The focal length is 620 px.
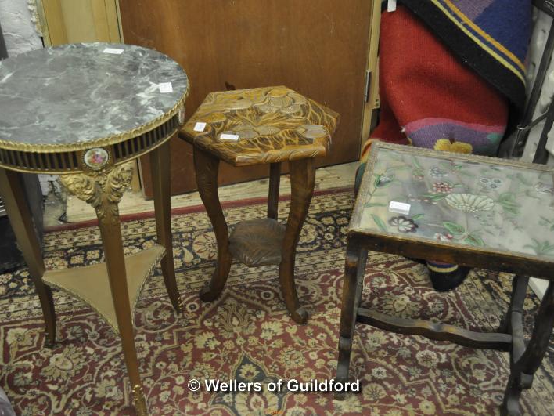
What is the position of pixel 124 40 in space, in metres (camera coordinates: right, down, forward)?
(-0.59, -0.65, 2.40)

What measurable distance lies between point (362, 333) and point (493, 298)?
1.78 feet

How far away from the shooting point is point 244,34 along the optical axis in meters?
2.56

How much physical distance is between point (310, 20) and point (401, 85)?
51 cm

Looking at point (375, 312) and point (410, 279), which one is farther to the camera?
point (410, 279)

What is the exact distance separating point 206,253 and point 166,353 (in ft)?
1.76

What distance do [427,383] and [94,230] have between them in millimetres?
1494

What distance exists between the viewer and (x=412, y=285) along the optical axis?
7.83 feet

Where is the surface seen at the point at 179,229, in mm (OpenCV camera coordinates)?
(-417, 94, 2642)

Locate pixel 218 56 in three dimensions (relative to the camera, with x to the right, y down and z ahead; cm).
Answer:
(-24, -63, 257)

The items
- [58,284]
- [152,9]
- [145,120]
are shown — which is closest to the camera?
[145,120]

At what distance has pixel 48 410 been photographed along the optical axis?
1.90 meters

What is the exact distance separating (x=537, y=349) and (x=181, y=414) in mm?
1054

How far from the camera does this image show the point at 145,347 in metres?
2.12

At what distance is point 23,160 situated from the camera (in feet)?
4.70

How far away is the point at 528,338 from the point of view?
2.15m

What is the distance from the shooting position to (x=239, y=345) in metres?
2.12

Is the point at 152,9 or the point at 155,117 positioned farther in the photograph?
the point at 152,9

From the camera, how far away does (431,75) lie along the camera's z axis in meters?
2.38

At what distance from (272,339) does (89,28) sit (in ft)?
4.57

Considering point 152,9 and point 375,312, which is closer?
point 375,312

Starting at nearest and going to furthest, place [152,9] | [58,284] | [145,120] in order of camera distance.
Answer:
[145,120] < [58,284] < [152,9]

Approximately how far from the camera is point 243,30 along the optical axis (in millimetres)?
2550
